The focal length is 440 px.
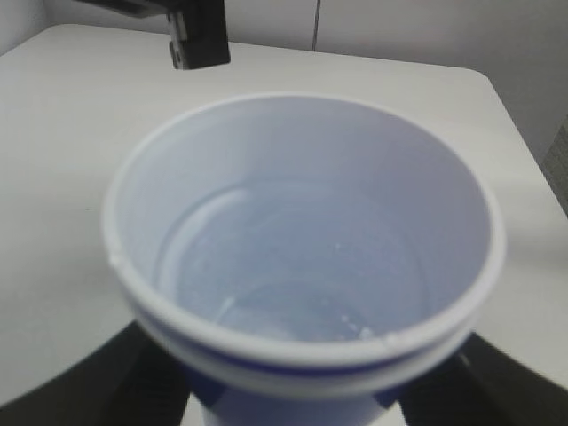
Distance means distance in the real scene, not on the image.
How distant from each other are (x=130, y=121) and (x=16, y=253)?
0.591 feet

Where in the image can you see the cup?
(302, 257)

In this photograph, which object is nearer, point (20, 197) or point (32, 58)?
point (20, 197)

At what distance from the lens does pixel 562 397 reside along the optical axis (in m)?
0.067

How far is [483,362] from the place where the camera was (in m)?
0.076

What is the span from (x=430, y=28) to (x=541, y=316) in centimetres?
43.4

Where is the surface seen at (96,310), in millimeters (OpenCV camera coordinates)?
(-110, 65, 258)

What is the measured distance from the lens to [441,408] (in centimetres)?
8.3

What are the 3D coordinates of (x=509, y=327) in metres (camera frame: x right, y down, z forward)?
(0.139, 0.080, 0.272)

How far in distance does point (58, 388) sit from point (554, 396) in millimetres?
77

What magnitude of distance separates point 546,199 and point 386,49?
1.060 ft

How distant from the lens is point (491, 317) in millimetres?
277

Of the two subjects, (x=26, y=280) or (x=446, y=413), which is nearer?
(x=446, y=413)

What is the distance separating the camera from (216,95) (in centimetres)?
48.3

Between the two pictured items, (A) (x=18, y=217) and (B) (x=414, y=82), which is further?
(B) (x=414, y=82)

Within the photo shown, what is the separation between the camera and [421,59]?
2.026 feet

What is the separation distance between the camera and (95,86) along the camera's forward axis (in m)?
0.478

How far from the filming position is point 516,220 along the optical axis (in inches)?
13.90
